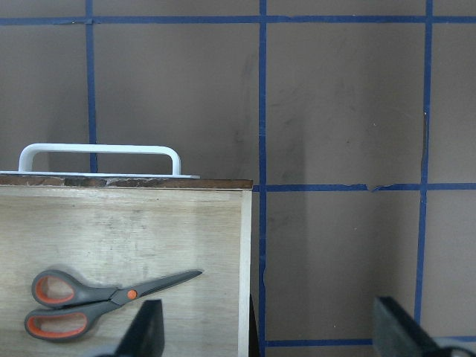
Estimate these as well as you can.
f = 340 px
Determine the lateral and vertical displacement of the end effector required to align it with the handle at column 25, row 163 in the tool frame. Just 9.3 inches left and 2.2 inches up.
How far in front of the end effector tip, along its axis, is the handle at column 25, row 163? 8.1 inches more.
